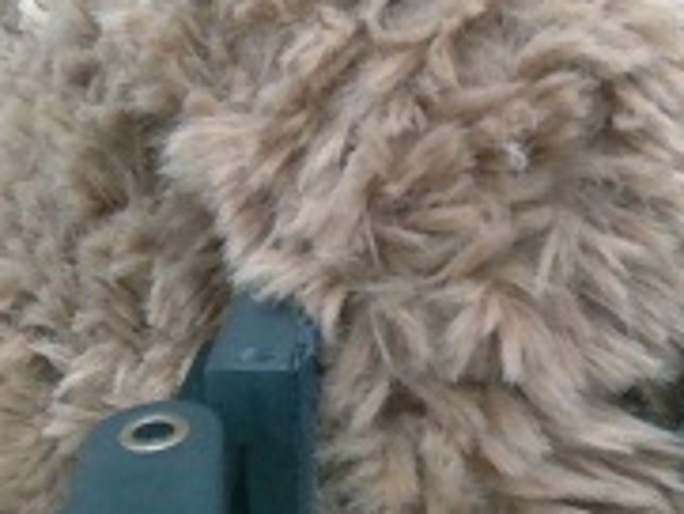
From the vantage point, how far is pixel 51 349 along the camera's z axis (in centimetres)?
10.1

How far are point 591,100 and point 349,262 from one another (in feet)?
0.093

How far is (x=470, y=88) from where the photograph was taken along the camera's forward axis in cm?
7.9

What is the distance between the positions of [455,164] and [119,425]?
3.9 centimetres

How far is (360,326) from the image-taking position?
7.9 centimetres

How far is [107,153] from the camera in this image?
98mm

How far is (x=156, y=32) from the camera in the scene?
0.301 ft

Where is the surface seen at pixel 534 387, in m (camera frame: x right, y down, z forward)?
(0.018, 0.012, 0.075)

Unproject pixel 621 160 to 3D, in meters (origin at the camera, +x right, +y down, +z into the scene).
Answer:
(0.027, -0.009, 0.077)

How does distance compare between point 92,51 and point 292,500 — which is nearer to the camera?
point 292,500

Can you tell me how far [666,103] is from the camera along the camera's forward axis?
7.7 centimetres

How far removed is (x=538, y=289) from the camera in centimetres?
7.7

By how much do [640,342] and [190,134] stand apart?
5.1cm

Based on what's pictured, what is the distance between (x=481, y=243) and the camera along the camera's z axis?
78mm

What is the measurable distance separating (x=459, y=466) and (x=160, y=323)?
3.9 cm

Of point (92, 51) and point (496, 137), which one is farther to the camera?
point (92, 51)

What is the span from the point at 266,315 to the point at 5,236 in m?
0.047

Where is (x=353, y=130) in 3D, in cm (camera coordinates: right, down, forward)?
(0.1, -1.3, 8.2)

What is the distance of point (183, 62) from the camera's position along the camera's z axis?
0.300 feet

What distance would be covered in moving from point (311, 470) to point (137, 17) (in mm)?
53
